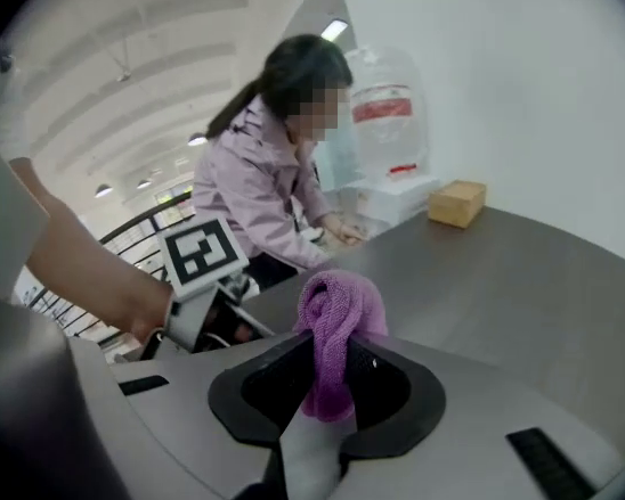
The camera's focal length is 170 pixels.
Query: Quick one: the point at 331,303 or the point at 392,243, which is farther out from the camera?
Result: the point at 392,243
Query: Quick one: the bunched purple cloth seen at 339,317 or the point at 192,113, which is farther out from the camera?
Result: the point at 192,113
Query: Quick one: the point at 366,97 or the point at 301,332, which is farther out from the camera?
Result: the point at 366,97
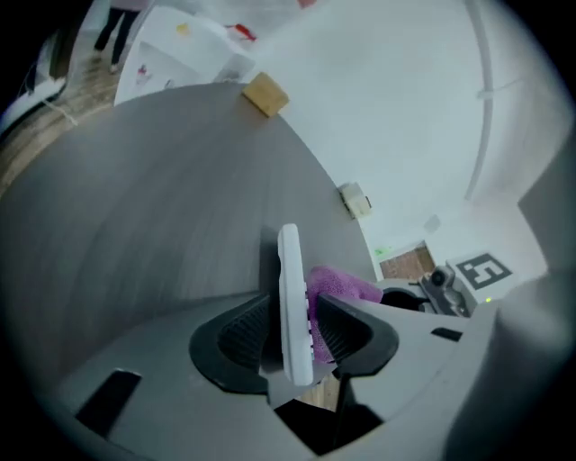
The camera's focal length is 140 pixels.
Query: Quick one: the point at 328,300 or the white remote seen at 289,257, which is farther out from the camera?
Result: the white remote seen at 289,257
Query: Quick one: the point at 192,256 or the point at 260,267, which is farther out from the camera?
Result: the point at 260,267
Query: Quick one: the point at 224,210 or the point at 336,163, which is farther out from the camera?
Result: the point at 336,163
